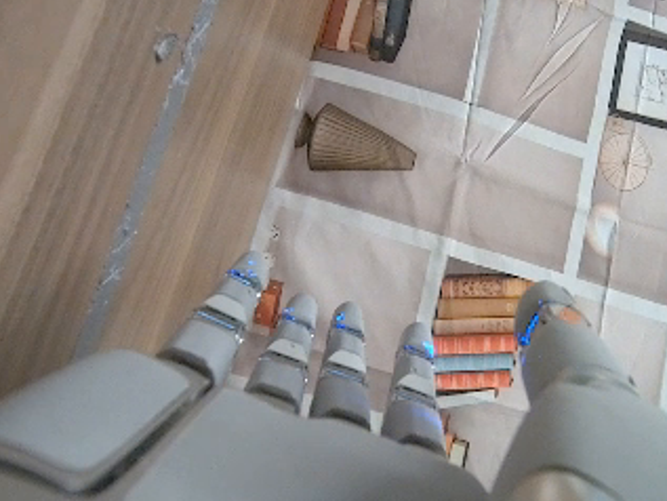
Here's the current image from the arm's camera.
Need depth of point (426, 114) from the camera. 55.4 centimetres
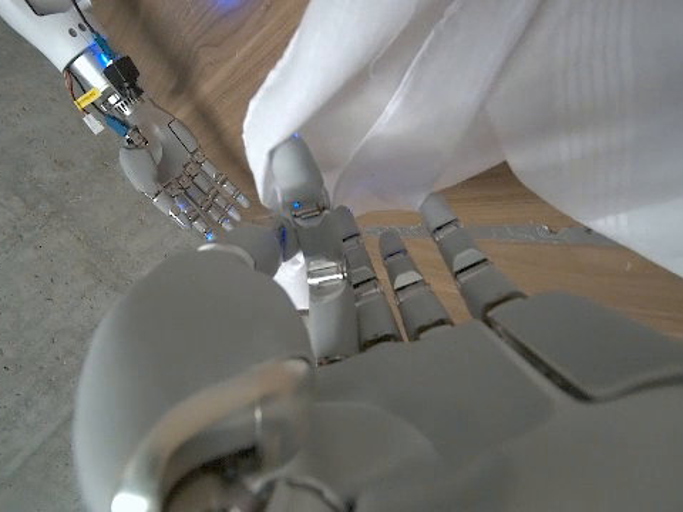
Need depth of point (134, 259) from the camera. 82.0 centimetres
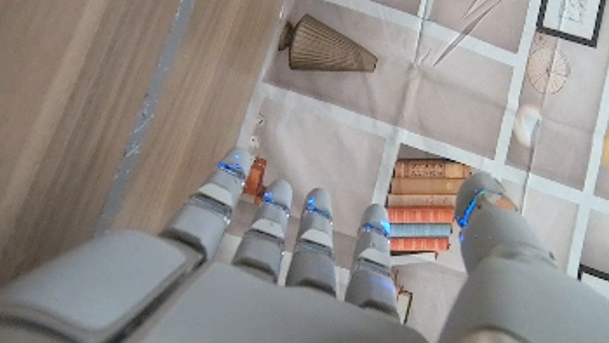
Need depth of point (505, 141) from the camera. 53.5 centimetres
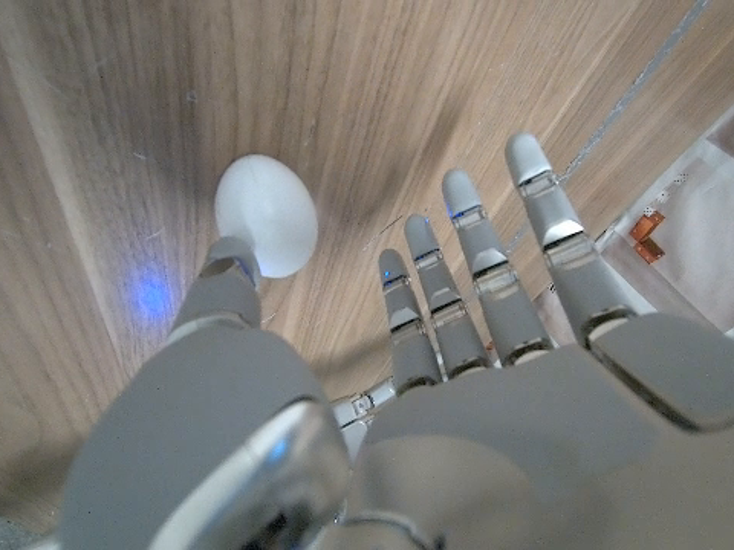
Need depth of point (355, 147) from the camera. 18.5 centimetres
